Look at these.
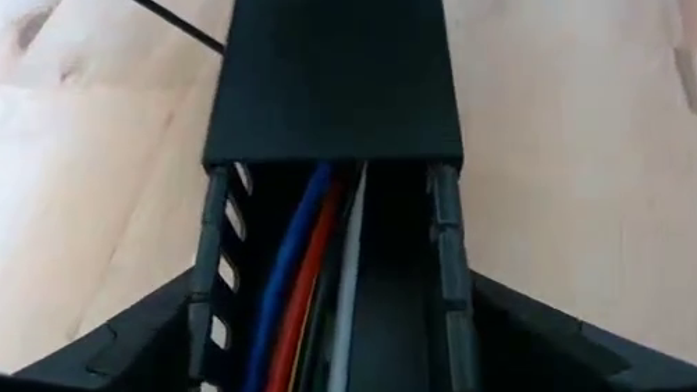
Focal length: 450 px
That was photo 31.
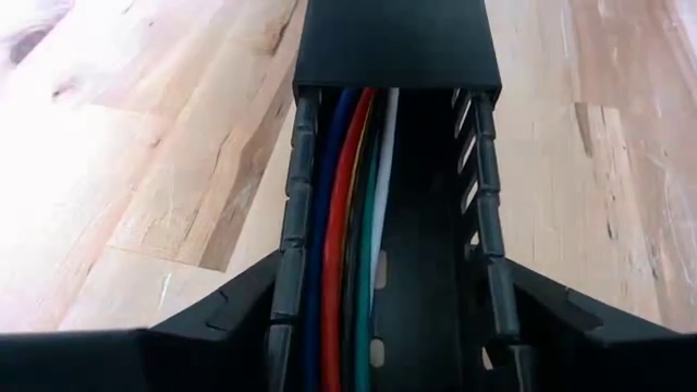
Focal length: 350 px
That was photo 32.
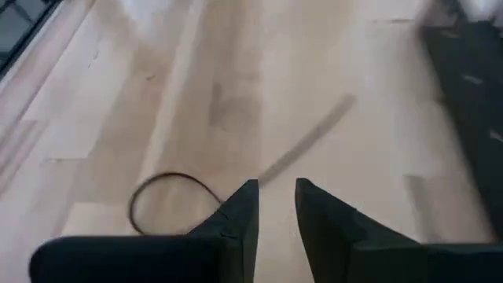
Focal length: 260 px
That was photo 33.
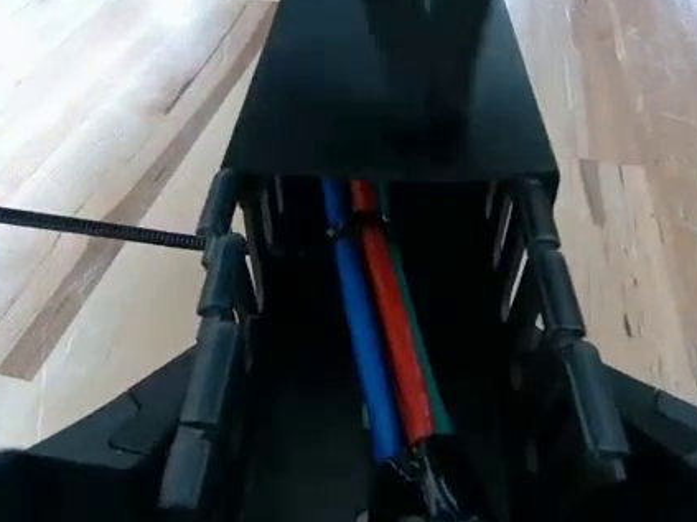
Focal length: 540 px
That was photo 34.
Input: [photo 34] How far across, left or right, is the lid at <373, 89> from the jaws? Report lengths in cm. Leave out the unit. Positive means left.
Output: 0.2
